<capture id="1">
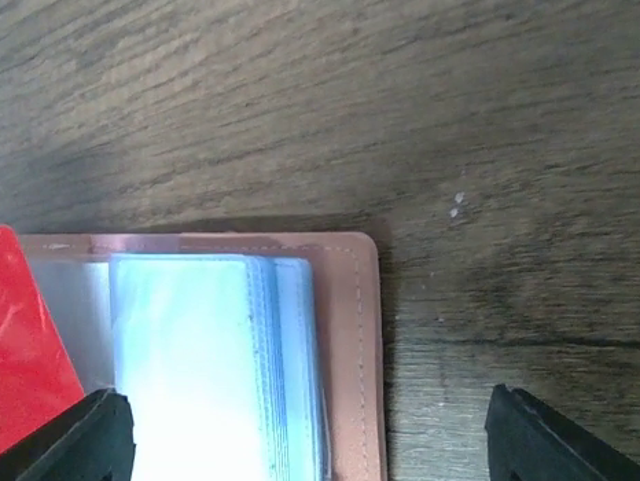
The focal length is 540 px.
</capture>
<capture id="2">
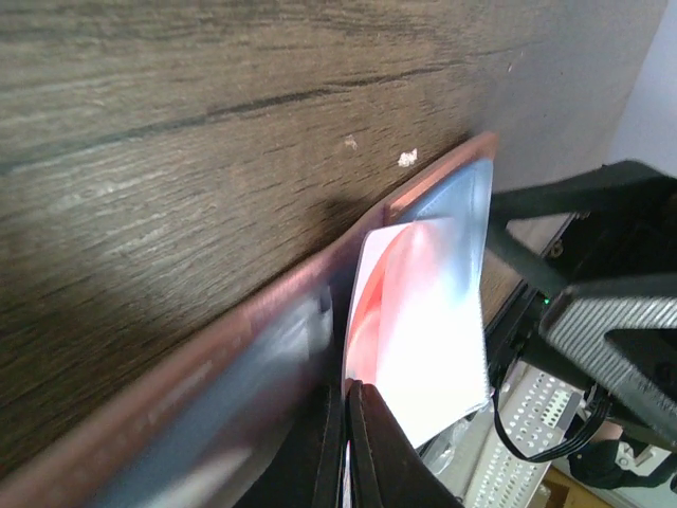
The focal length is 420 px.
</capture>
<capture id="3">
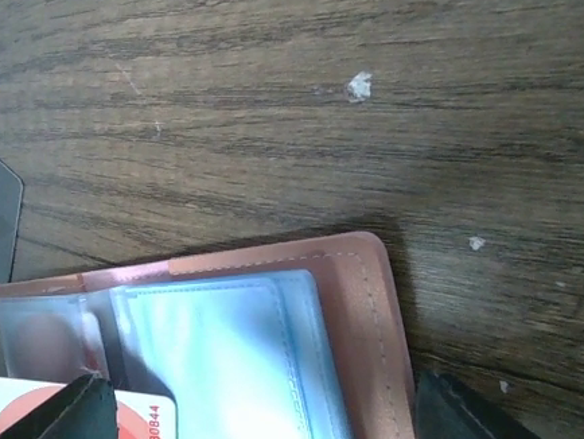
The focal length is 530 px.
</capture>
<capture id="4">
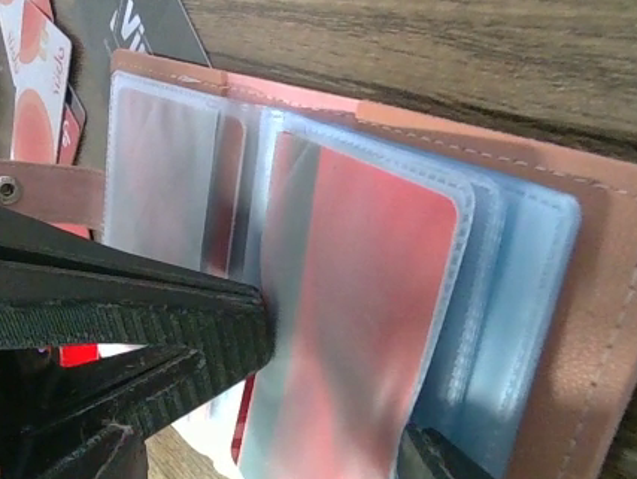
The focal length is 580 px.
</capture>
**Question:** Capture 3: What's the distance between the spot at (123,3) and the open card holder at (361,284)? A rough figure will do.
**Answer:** Close to 96 millimeters.

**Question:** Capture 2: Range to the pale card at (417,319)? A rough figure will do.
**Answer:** The camera is 119 millimeters from the pale card at (417,319).

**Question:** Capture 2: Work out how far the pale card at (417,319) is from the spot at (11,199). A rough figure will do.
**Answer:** roughly 99 millimeters

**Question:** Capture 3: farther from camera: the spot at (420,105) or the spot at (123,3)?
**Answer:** Farther: the spot at (123,3)

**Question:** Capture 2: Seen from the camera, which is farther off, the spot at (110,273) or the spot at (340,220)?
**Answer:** It's the spot at (340,220).

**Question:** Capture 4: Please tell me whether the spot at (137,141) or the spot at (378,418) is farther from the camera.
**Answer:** The spot at (137,141) is the farther one.

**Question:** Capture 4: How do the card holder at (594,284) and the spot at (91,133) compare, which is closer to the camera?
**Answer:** The closer one is the card holder at (594,284).

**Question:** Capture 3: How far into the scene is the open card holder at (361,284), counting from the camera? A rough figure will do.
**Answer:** Looks like 99 millimeters.

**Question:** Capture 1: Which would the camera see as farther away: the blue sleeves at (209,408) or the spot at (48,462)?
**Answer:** The blue sleeves at (209,408) lies farther out.

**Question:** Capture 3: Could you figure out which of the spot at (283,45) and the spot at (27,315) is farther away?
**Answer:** It's the spot at (27,315).

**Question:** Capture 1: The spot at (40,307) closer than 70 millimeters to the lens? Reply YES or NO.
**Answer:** NO

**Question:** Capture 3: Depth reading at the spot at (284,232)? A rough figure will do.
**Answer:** 114 millimeters.

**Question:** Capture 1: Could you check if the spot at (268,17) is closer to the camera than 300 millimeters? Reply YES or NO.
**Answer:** YES

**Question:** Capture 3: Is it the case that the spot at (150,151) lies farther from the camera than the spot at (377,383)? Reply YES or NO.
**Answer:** YES

